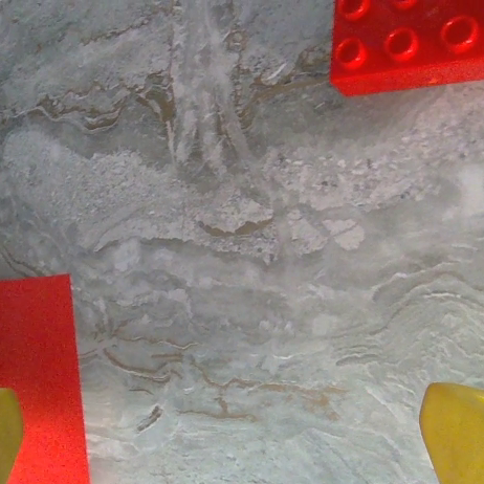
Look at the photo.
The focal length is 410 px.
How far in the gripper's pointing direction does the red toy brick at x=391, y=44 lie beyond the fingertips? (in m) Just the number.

0.077

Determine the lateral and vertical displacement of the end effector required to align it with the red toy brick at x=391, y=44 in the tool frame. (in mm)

right 55, up 77

